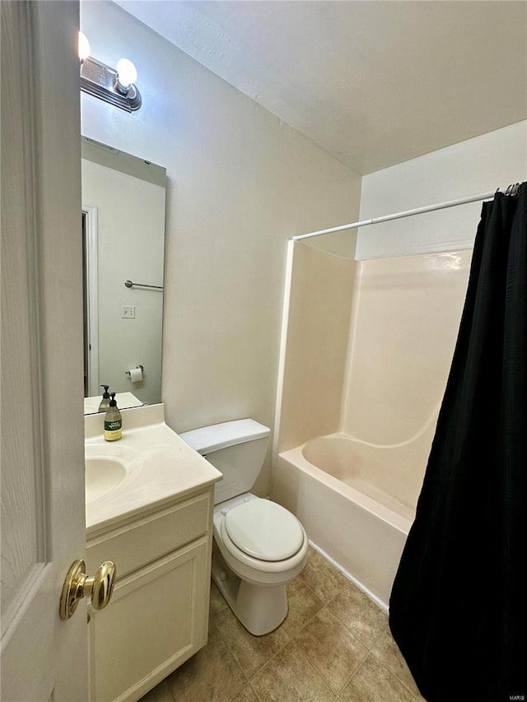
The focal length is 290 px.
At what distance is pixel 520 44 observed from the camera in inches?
46.5

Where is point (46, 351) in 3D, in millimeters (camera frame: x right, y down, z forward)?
(-258, 0, 347)

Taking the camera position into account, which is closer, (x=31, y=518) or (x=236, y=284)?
(x=31, y=518)

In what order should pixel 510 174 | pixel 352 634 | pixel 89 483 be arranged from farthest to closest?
pixel 510 174 > pixel 352 634 > pixel 89 483

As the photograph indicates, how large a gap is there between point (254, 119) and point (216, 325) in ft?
3.65

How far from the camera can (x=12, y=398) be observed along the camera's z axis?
0.29 metres

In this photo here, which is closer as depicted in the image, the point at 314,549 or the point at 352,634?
the point at 352,634

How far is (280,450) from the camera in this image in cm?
196

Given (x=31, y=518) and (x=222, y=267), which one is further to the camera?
(x=222, y=267)

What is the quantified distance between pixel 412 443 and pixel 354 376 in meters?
0.61

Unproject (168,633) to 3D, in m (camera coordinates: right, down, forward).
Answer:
(-0.32, 0.96, 0.99)

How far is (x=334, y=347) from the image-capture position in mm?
2230

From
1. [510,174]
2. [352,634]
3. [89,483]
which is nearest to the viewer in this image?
[89,483]

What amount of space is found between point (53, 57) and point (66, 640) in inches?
30.6

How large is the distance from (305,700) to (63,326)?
60.3 inches

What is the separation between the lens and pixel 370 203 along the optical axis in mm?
2199

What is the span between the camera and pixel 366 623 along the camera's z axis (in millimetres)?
1352

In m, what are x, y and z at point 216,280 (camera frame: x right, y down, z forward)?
(-0.24, -0.37, 1.53)

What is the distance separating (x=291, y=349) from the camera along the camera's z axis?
1907 mm

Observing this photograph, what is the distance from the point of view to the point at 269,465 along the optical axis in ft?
6.54

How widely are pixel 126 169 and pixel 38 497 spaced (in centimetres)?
128

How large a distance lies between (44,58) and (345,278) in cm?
208

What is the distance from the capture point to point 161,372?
141 centimetres
